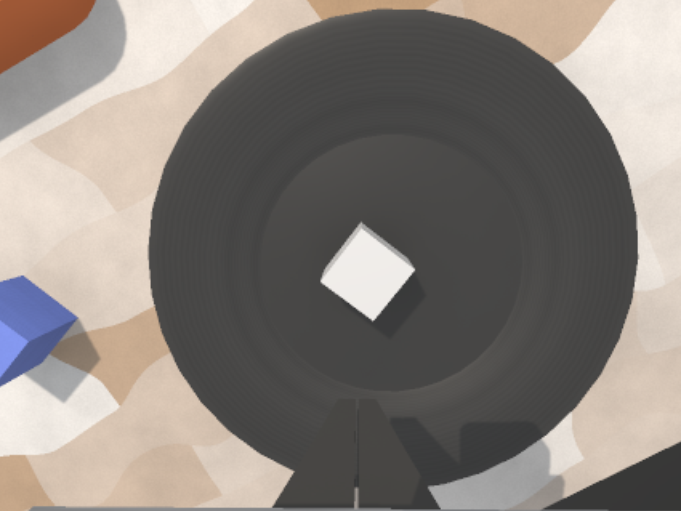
<question>What's the range from the camera to the plate at pixel (438, 189), in cm? Reply in plain English.</question>
<answer>The plate at pixel (438, 189) lies at roughly 18.4 cm from the camera.</answer>
<question>Could you tell me how far apart point (566, 410) and point (135, 61) really are, in cm? Reply in plain English.</question>
<answer>Point (566, 410) and point (135, 61) sit about 24.3 cm from each other.</answer>
<question>Calculate the distance from the block at pixel (367, 271) to the plate at pixel (438, 189). Give it in cm. Reply in plain English.</question>
<answer>A string stretched from the block at pixel (367, 271) to the plate at pixel (438, 189) would measure 5.1 cm.</answer>
<question>So how far away from us is point (135, 61) in this picture, in cm? Reply in plain English.</question>
<answer>Point (135, 61) is at a depth of 18.4 cm.</answer>
<question>distance from camera to the block at pixel (367, 271), in cm? Reply in plain English.</question>
<answer>In this image, the depth of the block at pixel (367, 271) is roughly 16.4 cm.</answer>
<question>Looking at this photo, what's the depth of point (539, 351), in cm? Reply in plain English.</question>
<answer>Looking through the camera, point (539, 351) is about 18.7 cm away.</answer>
